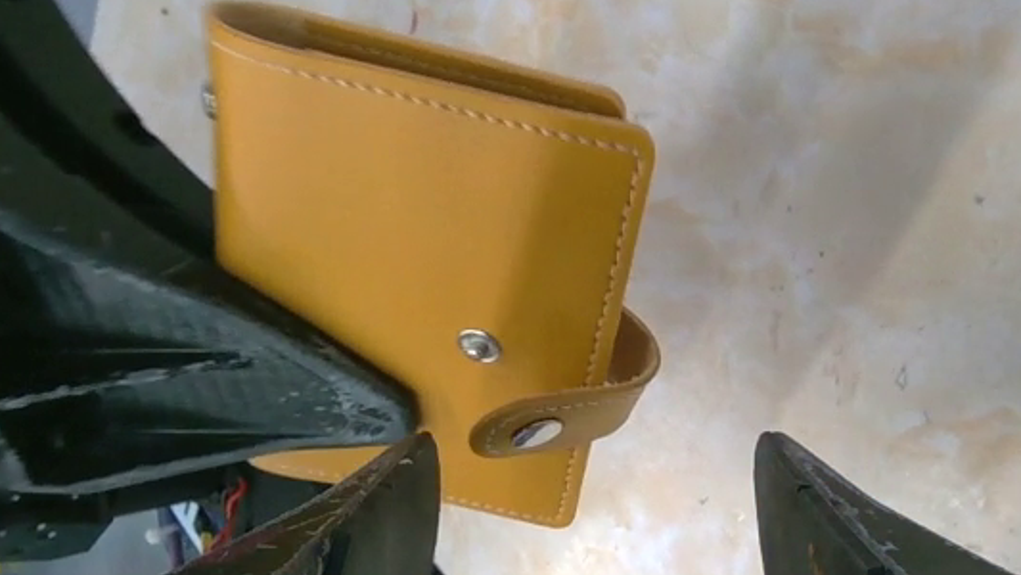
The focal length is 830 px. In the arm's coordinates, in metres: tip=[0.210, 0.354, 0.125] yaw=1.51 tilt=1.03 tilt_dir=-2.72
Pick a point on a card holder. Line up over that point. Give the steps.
Card holder: pixel (435, 173)
Where the gripper would land: (831, 405)
Gap right in the image ≈ -0.015 m
Gap up in the image ≈ 0.047 m
Image right, in the arm's axes = (cos(yaw), sin(yaw)) = (cos(1.51), sin(1.51)) = (0.061, 0.998)
Image up, in the arm's axes = (-sin(yaw), cos(yaw)) = (-0.998, 0.061)
Move = gap right × image right + gap up × image up = -0.015 × (0.061, 0.998) + 0.047 × (-0.998, 0.061) = (-0.048, -0.012) m
Target = tip + move = (0.210, 0.354) + (-0.048, -0.012) = (0.162, 0.342) m
Distance to move = √((-0.048)² + (-0.012)²) = 0.049 m
Lined up already (within 0.02 m)? 0.049 ≥ 0.02, so no
